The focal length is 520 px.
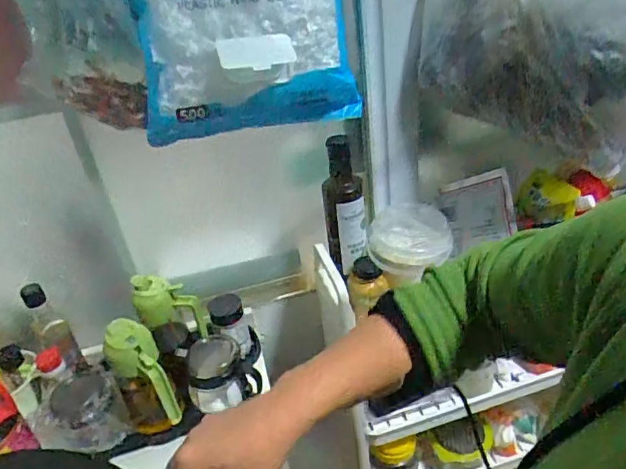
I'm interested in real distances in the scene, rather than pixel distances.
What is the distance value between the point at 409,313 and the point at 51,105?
47.4cm

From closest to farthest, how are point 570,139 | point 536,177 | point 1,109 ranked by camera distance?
point 570,139 < point 1,109 < point 536,177

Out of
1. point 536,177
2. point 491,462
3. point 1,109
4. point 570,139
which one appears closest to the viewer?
point 570,139

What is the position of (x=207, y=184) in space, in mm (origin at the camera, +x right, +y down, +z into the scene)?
(-158, -74, 776)

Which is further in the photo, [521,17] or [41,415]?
[41,415]

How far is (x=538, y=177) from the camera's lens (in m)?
0.76

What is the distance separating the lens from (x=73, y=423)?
673mm

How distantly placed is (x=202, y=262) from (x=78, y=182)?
0.887 feet

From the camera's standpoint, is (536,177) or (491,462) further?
(491,462)

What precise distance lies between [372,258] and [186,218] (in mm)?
312

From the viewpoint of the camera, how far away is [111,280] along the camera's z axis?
885 mm

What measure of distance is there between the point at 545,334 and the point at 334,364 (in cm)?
16.5

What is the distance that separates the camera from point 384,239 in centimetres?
74.0

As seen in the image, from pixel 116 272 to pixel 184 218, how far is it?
0.16 metres

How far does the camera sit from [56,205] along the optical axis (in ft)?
2.46

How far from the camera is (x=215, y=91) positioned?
598 millimetres

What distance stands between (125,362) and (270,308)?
29.7 cm

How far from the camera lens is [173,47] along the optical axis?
1.888 feet

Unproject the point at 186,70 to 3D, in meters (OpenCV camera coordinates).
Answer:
(-0.144, -0.186, 0.589)

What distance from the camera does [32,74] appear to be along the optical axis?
0.59 metres

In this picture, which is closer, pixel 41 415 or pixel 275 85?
pixel 275 85

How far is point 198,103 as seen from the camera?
608 millimetres

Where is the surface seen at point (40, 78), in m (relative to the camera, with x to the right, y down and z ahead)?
(-0.309, -0.176, 0.590)
